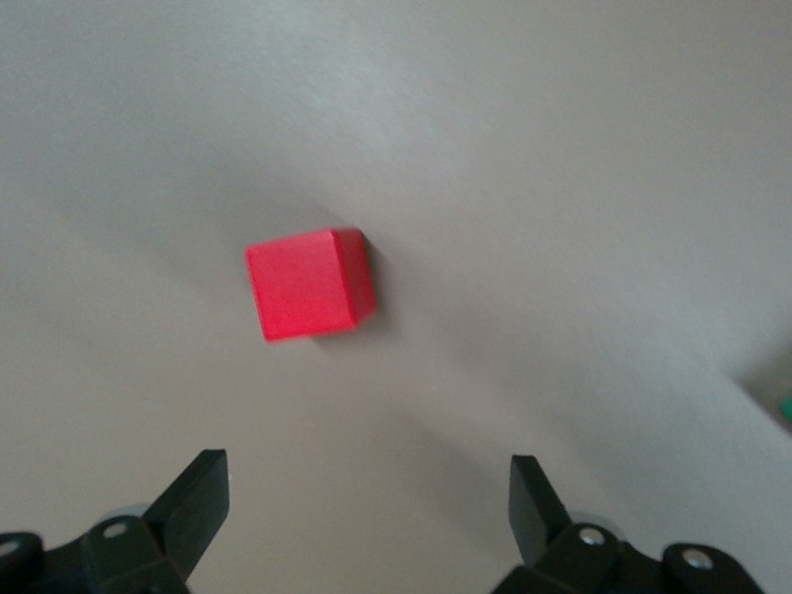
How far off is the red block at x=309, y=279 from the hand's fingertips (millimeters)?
108 millimeters
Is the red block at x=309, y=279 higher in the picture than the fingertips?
yes
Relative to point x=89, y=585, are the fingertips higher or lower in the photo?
higher
